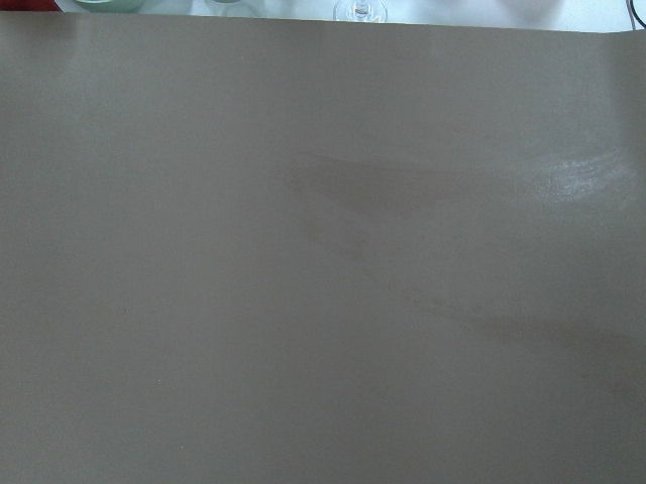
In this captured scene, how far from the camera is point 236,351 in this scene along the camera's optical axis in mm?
443

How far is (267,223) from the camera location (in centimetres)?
46.6

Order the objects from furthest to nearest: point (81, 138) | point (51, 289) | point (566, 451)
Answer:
point (81, 138) > point (51, 289) > point (566, 451)

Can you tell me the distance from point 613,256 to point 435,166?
19.4 centimetres

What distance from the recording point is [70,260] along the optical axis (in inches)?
18.09

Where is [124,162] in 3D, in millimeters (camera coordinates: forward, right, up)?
(478, -202, 84)

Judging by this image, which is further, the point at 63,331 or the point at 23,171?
the point at 23,171

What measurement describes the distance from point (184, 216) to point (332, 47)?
0.780ft

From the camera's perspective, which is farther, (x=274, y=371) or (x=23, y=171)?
(x=23, y=171)

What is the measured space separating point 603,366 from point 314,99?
38.5 cm

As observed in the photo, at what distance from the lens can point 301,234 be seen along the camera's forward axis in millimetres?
464

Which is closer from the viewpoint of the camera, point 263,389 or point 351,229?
point 263,389

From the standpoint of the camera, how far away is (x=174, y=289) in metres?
0.454

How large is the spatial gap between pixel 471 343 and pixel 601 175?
0.715 ft

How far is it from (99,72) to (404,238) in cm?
36.5

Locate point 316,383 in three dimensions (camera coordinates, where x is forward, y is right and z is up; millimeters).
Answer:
(437, -7, -129)

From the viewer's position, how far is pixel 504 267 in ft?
1.501

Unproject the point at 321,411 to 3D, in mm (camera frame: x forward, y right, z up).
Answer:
(433, -2, -154)

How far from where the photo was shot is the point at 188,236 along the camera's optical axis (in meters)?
0.464

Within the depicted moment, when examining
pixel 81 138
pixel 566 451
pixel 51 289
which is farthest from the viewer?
pixel 81 138

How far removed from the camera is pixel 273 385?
437 millimetres

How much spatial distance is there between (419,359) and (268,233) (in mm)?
188

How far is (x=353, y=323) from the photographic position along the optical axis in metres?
0.448
